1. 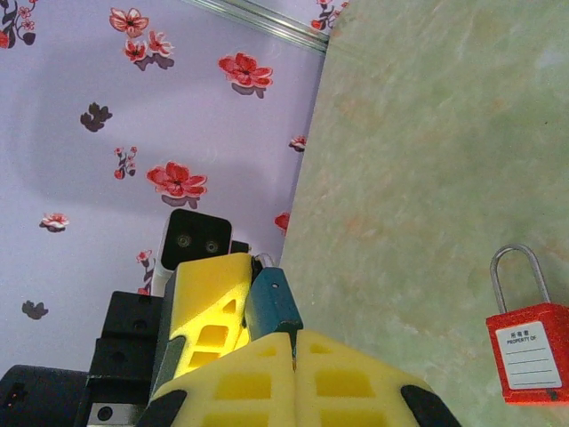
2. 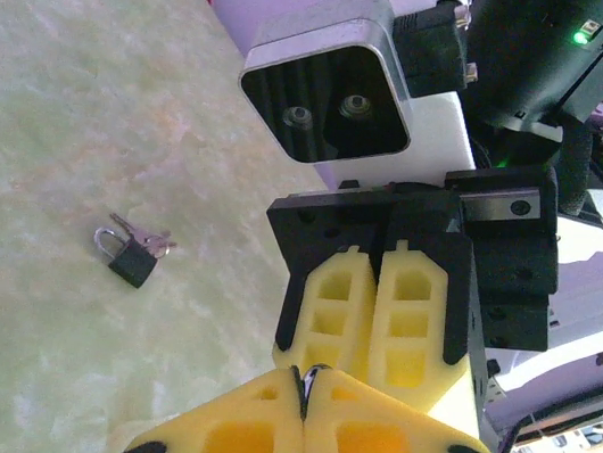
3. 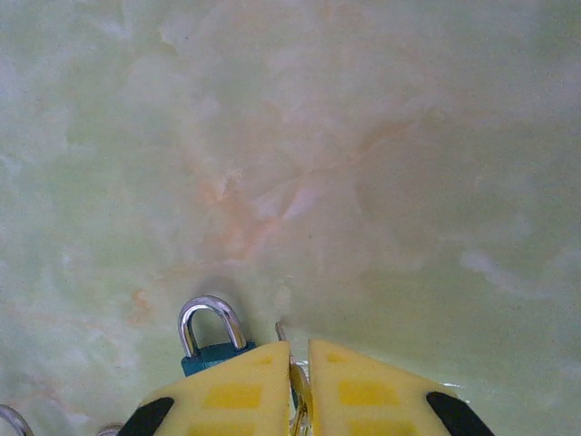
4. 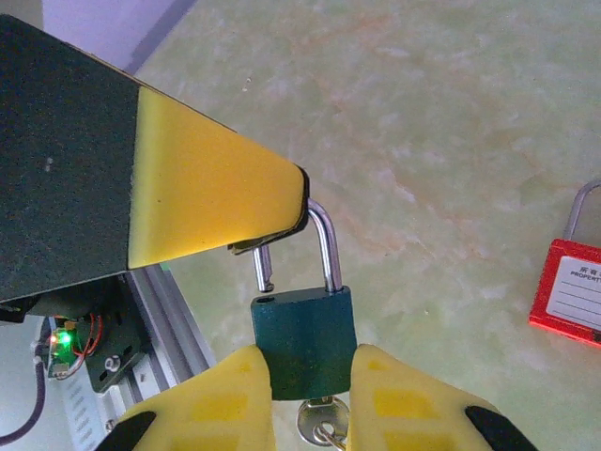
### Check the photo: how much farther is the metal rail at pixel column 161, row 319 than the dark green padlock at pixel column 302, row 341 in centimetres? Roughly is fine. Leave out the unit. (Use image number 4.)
25

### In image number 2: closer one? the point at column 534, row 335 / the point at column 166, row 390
point at column 534, row 335

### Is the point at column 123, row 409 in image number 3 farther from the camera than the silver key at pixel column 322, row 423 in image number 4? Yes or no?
Yes.

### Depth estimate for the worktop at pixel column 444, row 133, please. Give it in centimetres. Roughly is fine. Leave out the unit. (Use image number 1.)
30

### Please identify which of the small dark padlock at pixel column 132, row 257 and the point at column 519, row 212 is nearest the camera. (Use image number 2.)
point at column 519, row 212

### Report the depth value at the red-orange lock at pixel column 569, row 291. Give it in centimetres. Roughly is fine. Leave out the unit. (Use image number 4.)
18

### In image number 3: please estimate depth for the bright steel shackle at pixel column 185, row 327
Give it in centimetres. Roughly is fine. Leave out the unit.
11

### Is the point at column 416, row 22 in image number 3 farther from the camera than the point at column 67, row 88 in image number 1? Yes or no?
No.

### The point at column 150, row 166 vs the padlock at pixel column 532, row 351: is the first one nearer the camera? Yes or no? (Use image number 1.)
No.

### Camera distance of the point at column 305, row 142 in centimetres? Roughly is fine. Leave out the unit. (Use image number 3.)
10

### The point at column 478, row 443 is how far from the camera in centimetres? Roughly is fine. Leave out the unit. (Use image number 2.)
6

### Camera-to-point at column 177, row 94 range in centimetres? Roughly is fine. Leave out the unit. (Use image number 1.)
70

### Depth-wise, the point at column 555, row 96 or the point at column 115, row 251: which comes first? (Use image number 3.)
point at column 555, row 96

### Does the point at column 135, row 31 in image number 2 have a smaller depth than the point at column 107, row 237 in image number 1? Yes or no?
Yes.

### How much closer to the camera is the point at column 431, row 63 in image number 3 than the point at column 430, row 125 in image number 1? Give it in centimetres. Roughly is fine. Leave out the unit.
24

